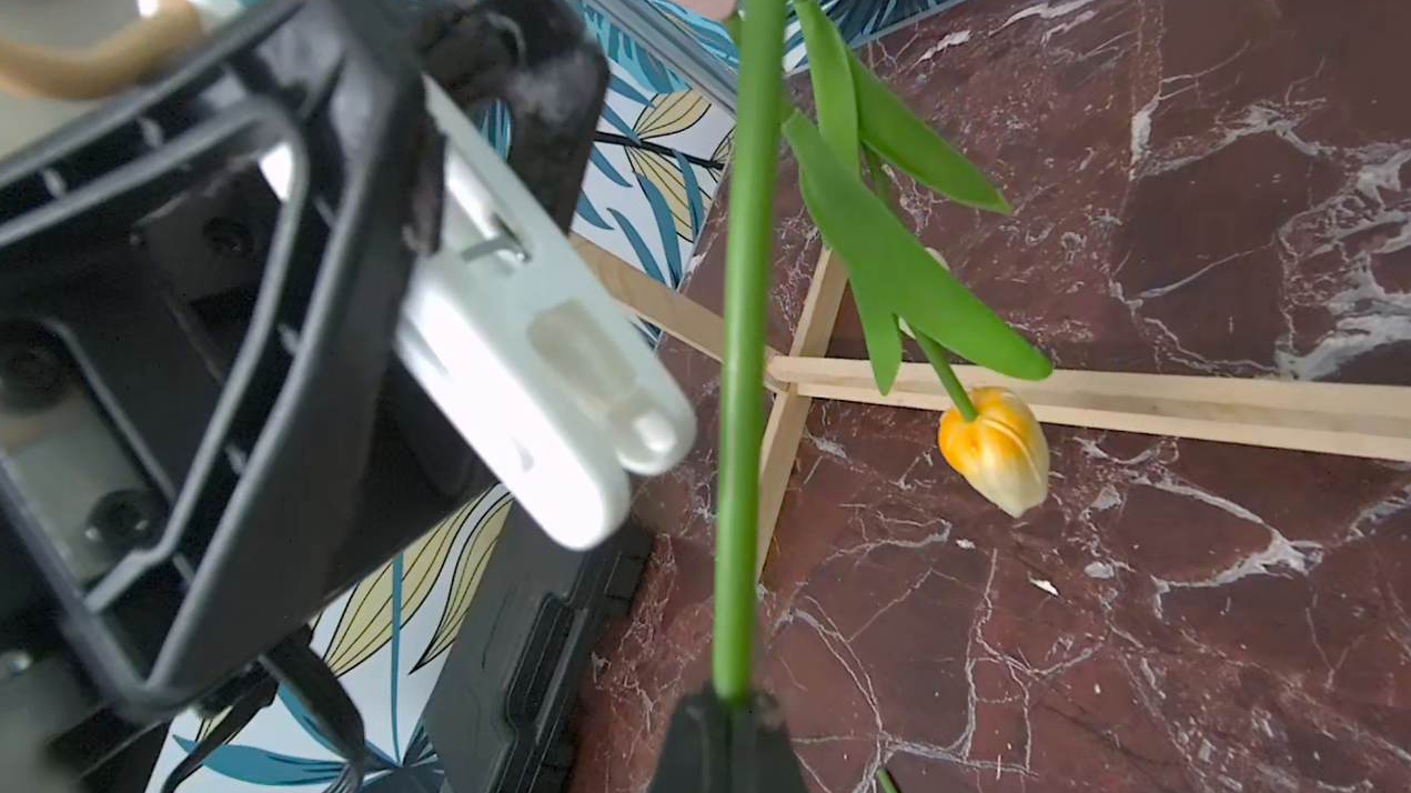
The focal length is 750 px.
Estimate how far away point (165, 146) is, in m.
0.079
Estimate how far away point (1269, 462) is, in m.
0.315
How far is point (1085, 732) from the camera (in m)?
0.326
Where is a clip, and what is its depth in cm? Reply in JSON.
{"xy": [548, 385], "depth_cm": 8.1}
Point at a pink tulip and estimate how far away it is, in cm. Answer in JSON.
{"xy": [755, 223], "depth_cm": 8.0}
